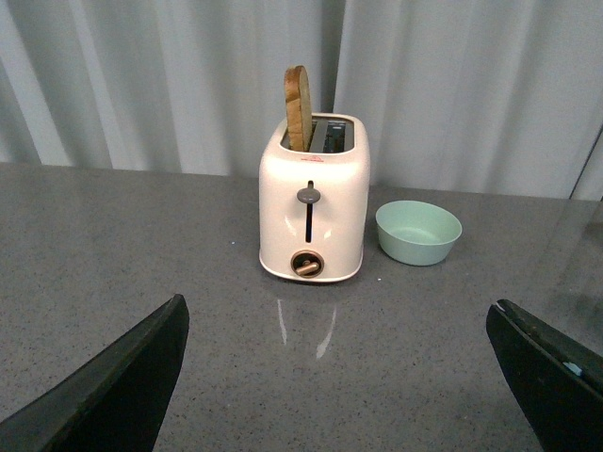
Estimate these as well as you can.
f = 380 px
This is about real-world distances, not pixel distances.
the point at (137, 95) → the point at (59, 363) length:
522 millimeters
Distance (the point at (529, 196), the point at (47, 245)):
844 millimeters
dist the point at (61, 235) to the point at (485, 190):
751 millimeters
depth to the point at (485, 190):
733 millimeters
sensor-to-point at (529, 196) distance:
727 millimeters
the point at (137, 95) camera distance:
709 millimeters
